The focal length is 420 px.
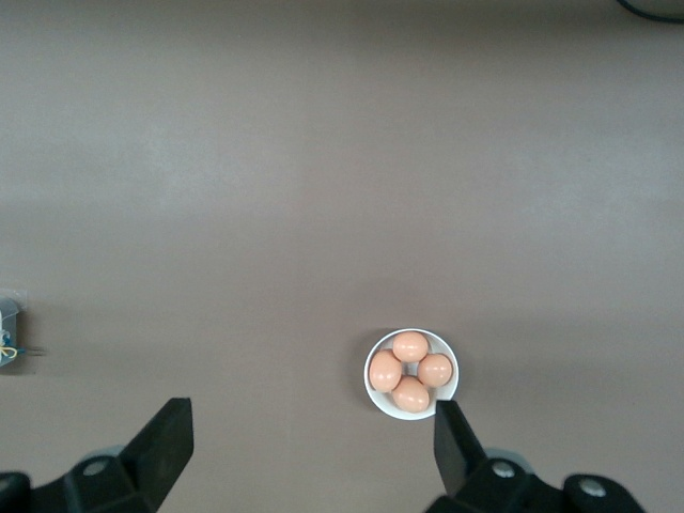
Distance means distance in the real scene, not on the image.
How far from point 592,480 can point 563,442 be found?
0.574 meters

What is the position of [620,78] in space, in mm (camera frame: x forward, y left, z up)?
(531, -358, 233)

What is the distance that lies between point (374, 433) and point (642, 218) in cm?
46.5

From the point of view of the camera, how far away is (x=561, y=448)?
57.3 centimetres

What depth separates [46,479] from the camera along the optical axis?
592 mm

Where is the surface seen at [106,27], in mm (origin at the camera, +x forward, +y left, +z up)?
(539, 314, 304)

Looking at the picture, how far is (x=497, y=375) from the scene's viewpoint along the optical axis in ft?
1.858

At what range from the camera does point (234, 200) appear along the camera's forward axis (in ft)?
1.820

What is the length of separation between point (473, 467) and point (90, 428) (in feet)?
2.121

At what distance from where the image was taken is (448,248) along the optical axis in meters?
0.554

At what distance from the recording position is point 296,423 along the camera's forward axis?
578mm

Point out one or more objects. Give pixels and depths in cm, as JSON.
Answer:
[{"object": "box", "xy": [9, 332], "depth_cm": 56.2}, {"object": "round white bowl", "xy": [374, 399], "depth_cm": 52.5}]

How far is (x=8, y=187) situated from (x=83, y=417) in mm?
336

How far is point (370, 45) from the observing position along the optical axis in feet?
1.752

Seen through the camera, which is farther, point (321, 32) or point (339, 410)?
point (339, 410)

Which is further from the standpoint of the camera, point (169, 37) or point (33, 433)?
point (33, 433)

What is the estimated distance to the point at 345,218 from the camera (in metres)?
0.554
